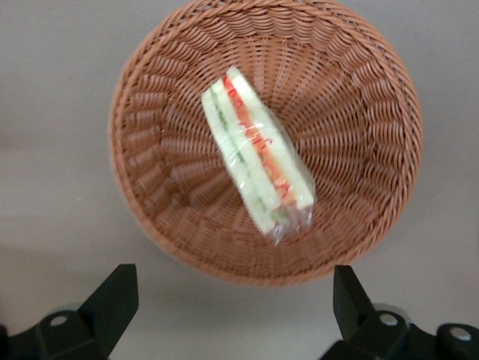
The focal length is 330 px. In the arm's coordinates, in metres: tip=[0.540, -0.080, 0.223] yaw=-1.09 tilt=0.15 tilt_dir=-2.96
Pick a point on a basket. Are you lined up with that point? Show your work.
Basket: at (334, 81)
Where the gripper would land: (252, 190)
Offset right in the picture: about 0.076 m
Offset up in the picture: about 0.076 m
Picture right, in the arm's axes = (cos(yaw), sin(yaw)) = (cos(-1.09), sin(-1.09)) = (0.462, -0.887)
Picture up, in the arm's axes = (-sin(yaw), cos(yaw)) = (0.887, 0.462)
Move = offset right * picture right + offset up * picture up = 0.076 * (0.462, -0.887) + 0.076 * (0.887, 0.462) = (0.103, -0.032) m
Target = tip + move = (0.540, -0.080) + (0.103, -0.032) = (0.643, -0.112) m
Distance to move = sqrt(0.103^2 + (-0.032)^2) = 0.108 m
Lined up (within 0.02 m)? 0.108 >= 0.02, so no
